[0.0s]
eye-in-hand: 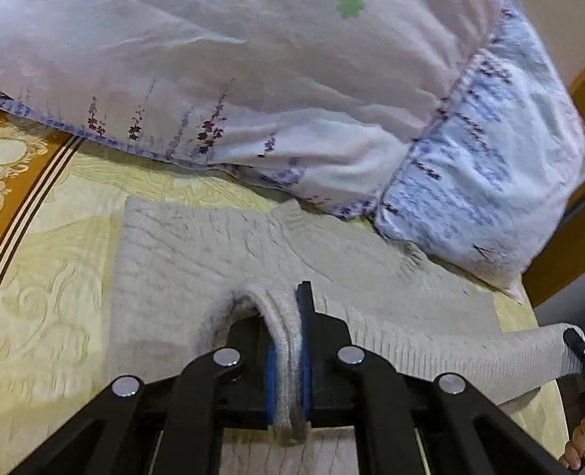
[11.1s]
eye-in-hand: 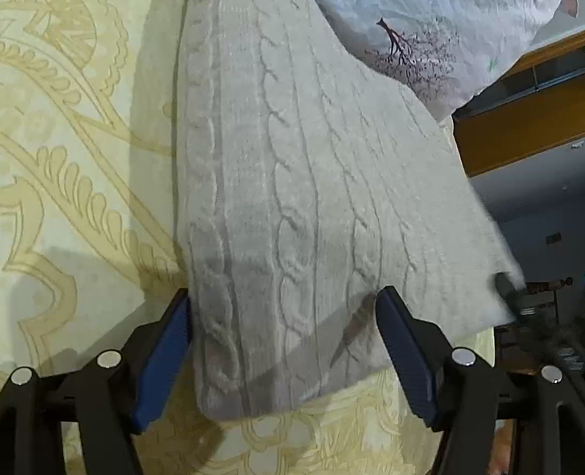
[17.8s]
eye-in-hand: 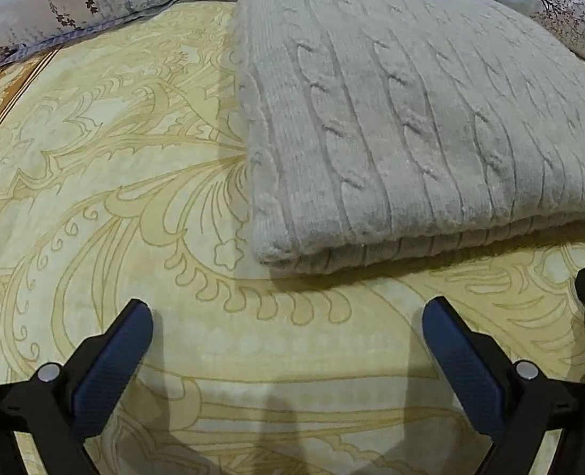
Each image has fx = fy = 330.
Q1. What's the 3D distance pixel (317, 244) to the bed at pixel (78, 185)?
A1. 12.3 cm

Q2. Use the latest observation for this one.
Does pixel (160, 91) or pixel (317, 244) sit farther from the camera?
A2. Pixel (160, 91)

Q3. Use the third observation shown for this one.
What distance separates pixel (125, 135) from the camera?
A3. 15.5 cm

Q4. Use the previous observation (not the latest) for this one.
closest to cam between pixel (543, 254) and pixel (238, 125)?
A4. Pixel (238, 125)

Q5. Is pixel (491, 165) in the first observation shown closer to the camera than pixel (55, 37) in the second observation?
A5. No

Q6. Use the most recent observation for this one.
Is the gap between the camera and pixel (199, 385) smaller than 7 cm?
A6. No

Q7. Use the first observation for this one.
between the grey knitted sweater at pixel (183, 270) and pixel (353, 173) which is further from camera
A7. Pixel (353, 173)

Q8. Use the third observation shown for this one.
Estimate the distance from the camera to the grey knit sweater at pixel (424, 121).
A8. 11.3 cm

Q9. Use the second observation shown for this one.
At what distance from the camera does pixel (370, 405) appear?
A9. 20.2 cm

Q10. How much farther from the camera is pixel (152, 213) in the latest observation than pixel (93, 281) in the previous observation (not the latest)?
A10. 3.1 cm

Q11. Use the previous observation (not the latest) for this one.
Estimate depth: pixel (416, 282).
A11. 14.3 cm

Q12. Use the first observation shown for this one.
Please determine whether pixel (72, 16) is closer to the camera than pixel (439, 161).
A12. Yes

